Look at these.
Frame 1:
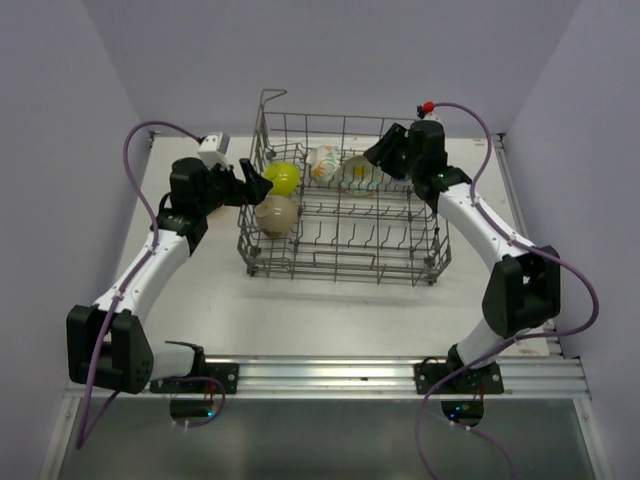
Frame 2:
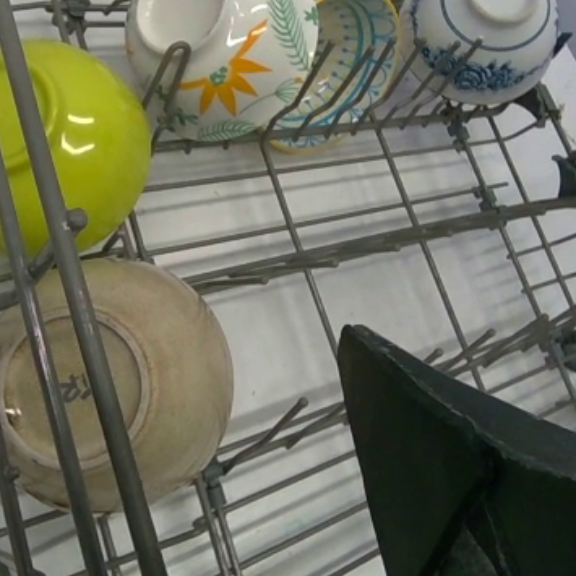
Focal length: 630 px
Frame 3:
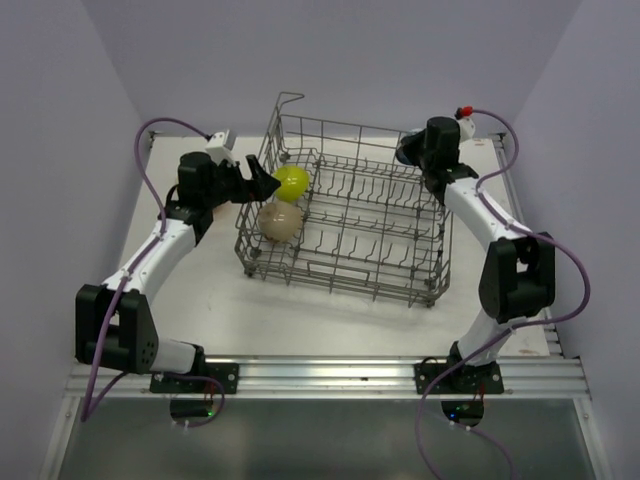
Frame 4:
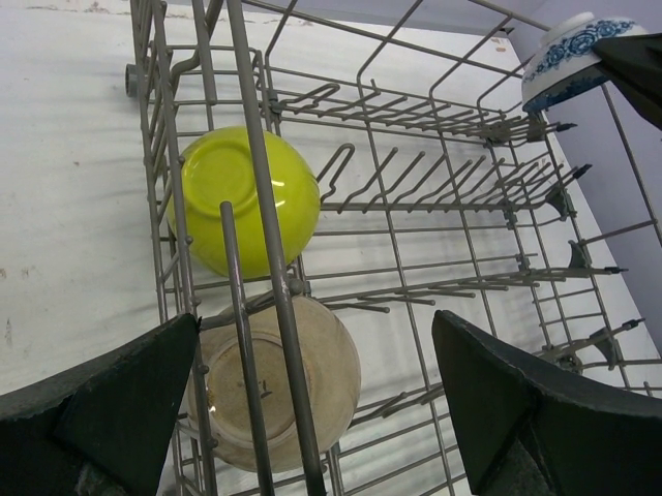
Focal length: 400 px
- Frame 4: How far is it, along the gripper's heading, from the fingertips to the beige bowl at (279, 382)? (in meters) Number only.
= 0.008
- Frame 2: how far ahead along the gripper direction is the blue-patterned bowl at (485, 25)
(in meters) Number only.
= 0.306
